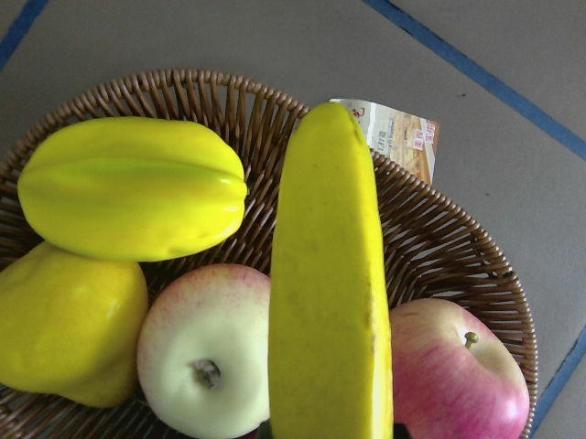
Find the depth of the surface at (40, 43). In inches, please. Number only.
10

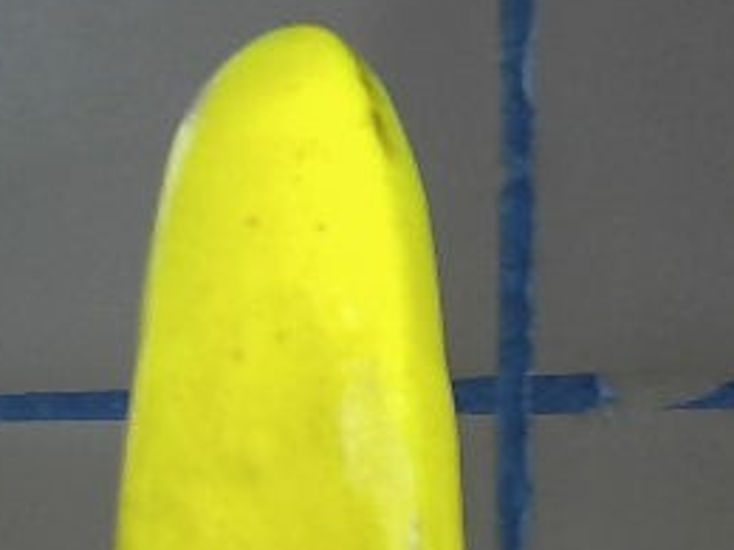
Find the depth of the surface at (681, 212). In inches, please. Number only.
13

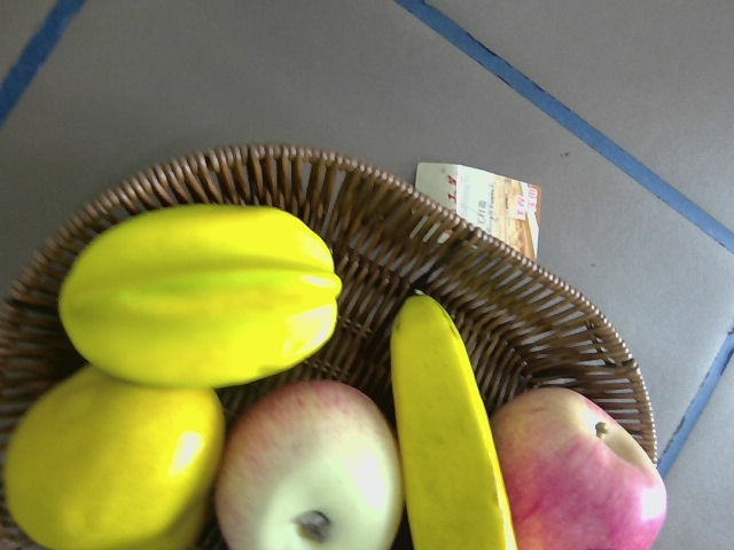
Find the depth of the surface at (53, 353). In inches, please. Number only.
9

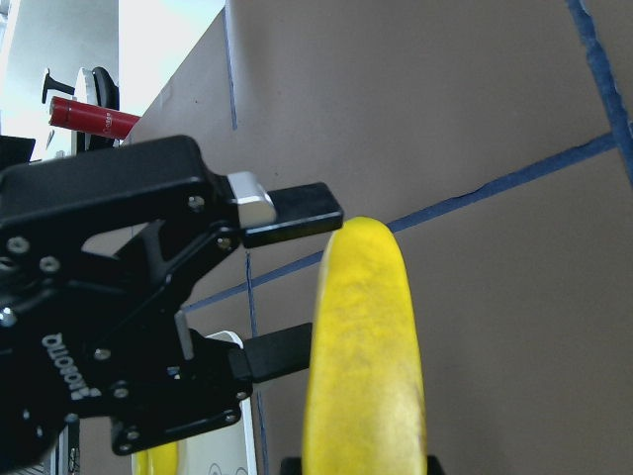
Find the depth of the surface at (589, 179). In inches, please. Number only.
10

